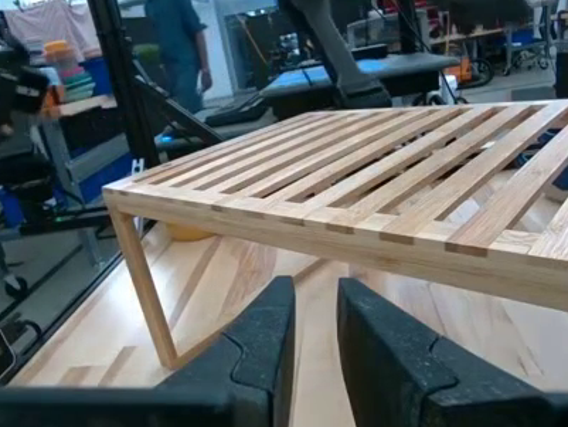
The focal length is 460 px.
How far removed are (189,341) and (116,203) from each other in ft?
0.61

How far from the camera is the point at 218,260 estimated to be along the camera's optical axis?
64.5cm

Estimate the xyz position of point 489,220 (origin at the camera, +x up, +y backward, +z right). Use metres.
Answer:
(-0.003, -0.171, 0.076)

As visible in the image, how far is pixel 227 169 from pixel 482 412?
278mm

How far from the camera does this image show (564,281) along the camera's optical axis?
138mm

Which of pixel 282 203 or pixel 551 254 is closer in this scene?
pixel 551 254

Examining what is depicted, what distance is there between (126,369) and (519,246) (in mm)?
388

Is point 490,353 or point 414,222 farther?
point 490,353

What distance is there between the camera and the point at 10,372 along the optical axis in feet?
1.47

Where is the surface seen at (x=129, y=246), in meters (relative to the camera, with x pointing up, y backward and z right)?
(-0.025, -0.349, -0.119)

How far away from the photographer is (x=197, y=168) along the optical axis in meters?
0.34

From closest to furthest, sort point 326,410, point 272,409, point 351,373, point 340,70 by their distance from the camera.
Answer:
point 272,409 → point 351,373 → point 326,410 → point 340,70

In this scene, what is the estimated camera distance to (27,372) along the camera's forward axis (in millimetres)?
461

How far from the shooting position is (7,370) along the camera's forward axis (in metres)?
0.45

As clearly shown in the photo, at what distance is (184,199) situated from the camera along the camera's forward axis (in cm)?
26.6

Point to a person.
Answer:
(162, 17)

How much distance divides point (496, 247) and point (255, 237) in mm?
118

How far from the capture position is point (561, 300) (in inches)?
5.48
